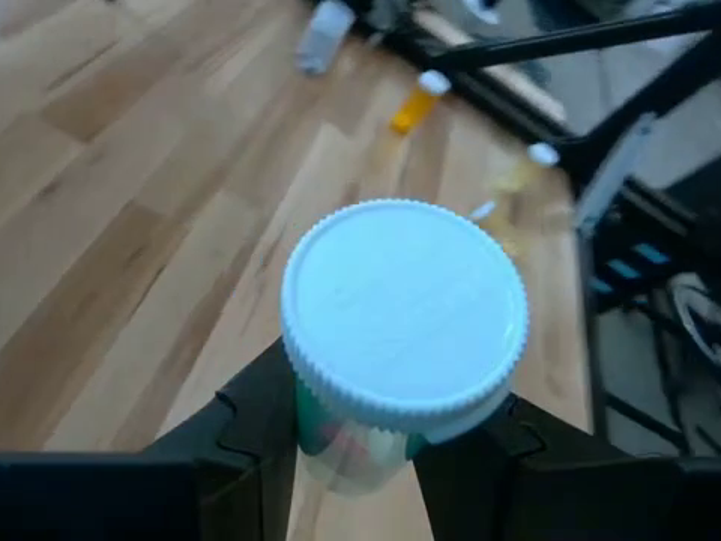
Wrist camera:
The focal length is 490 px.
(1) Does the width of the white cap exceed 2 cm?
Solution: Yes.
